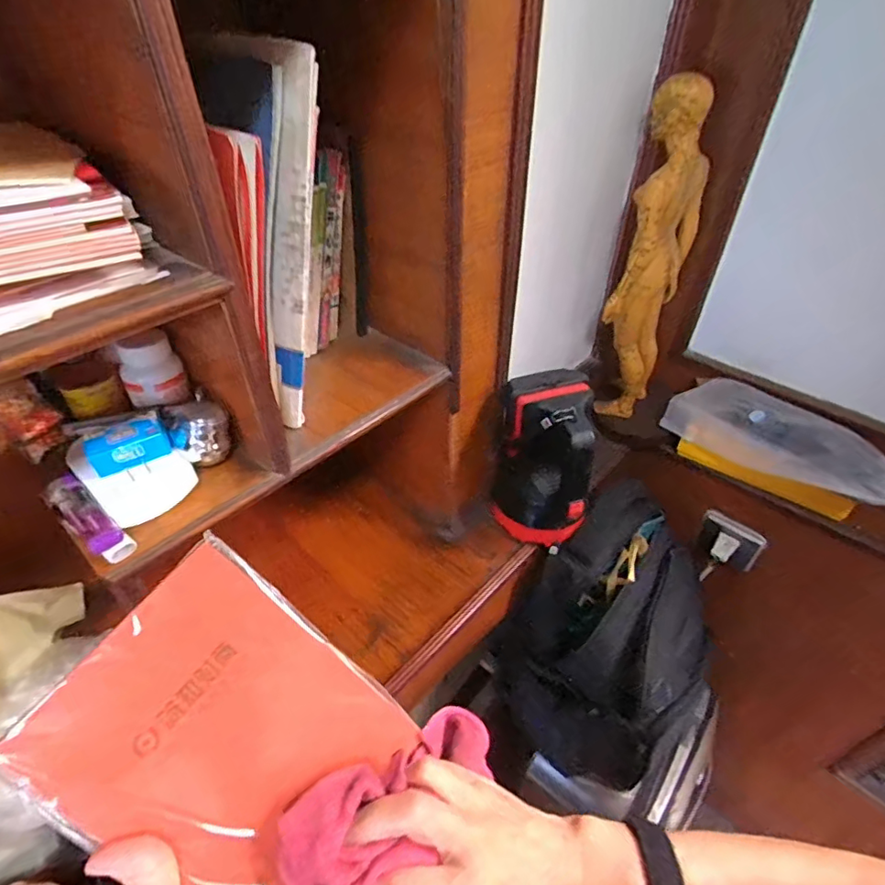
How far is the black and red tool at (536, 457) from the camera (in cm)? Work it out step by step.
Opposite edges: (557, 369), (534, 545)
Real size parallel to the image plane ≈ 22.8 cm
Size in the image = √((557 − 534)² + (545 − 369)²) = 177 px
Focal length ≈ 530 px
Distance from the camera = focal length × real size / size in the image = 530 × 22.8 / 177 = 68.3 cm
